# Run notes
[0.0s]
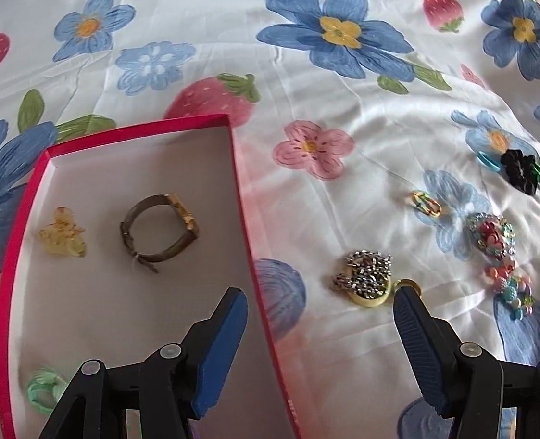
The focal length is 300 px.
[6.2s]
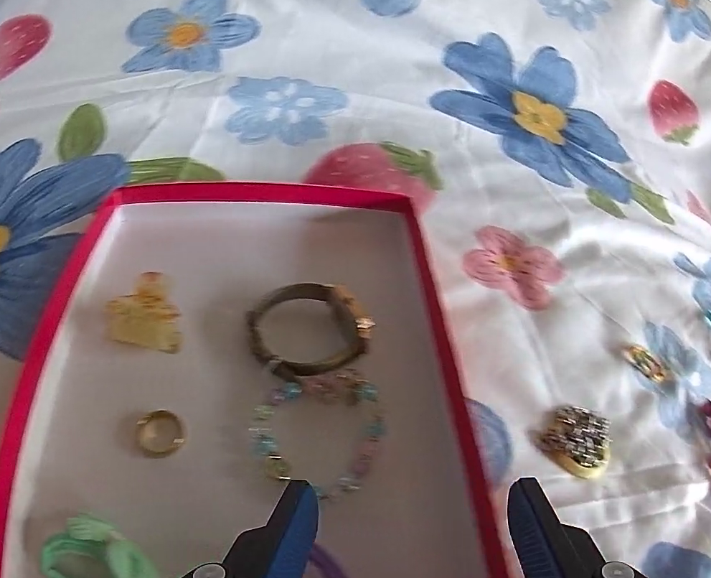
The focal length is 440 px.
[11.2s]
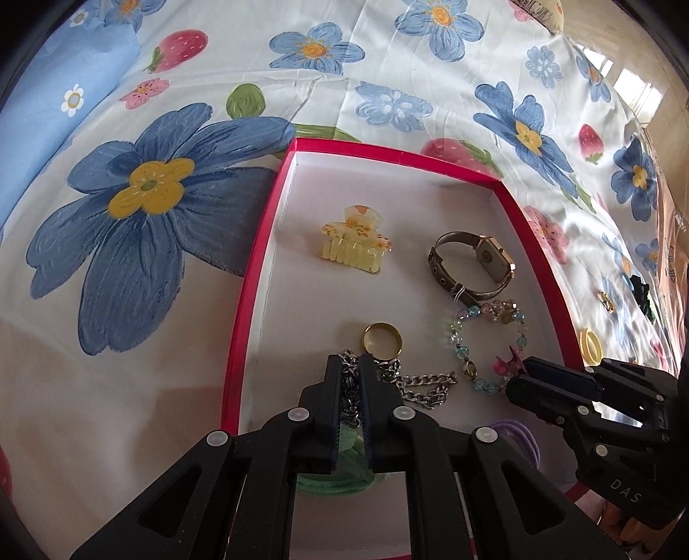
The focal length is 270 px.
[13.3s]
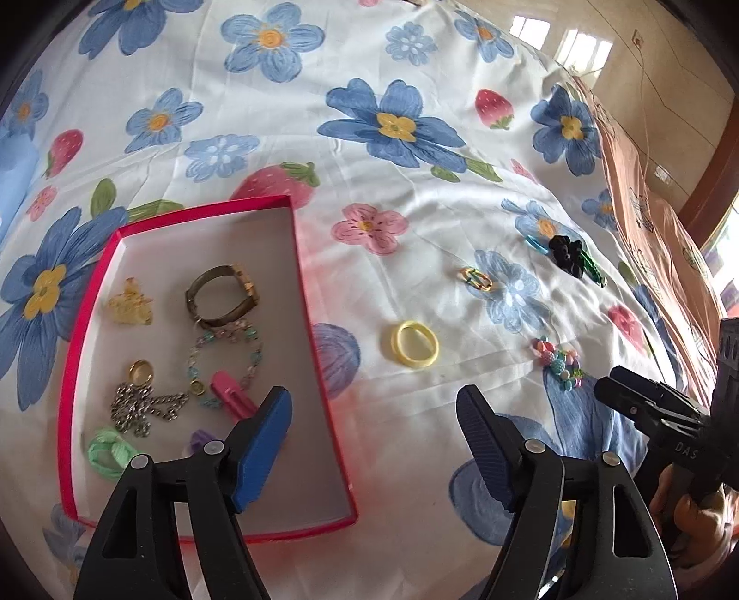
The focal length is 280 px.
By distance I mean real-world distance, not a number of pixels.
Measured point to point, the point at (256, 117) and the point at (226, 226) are 26.4 cm apart.
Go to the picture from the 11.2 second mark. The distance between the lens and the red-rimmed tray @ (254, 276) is 13.2 cm.
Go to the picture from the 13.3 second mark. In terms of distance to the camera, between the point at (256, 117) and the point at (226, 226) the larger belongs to the point at (256, 117).
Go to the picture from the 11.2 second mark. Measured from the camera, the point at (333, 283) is 16.3 cm away.
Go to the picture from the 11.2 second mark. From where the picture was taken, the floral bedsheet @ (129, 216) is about 14.9 cm away.
